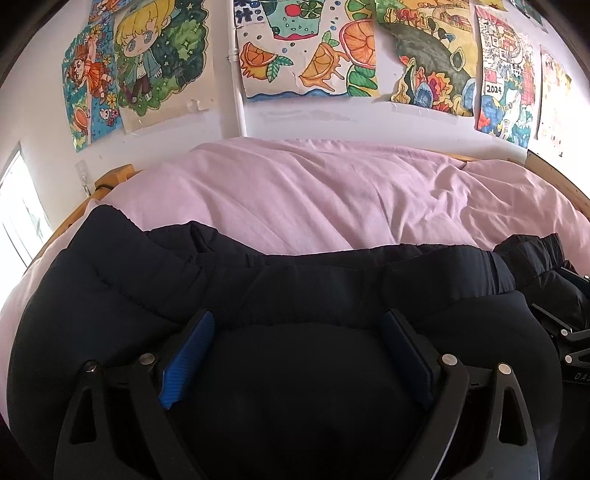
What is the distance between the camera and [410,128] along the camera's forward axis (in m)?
0.39

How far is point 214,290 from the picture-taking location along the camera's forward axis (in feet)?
0.41

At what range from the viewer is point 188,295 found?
4.74 inches

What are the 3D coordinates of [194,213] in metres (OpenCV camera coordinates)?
(-0.099, -0.033, 0.202)

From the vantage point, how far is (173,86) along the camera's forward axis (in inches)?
12.58

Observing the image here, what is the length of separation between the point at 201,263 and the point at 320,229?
0.373 ft

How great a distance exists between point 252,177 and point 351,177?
10.9 cm

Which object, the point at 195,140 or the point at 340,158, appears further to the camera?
the point at 195,140

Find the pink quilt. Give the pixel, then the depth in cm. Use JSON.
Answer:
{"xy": [332, 199], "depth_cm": 22.6}

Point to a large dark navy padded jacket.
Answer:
(295,288)

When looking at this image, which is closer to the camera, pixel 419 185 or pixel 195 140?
pixel 419 185

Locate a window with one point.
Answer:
(18, 214)

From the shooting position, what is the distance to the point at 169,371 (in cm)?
6.4

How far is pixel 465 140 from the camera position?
385 mm

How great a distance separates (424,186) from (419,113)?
9.52 inches

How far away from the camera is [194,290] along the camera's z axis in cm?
12.3

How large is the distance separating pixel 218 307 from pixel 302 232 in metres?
0.11

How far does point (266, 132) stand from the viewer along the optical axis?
40.5 cm

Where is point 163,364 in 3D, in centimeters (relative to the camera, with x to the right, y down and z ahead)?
(-4.9, 4.3, 6.6)

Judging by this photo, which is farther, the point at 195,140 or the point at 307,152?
the point at 195,140
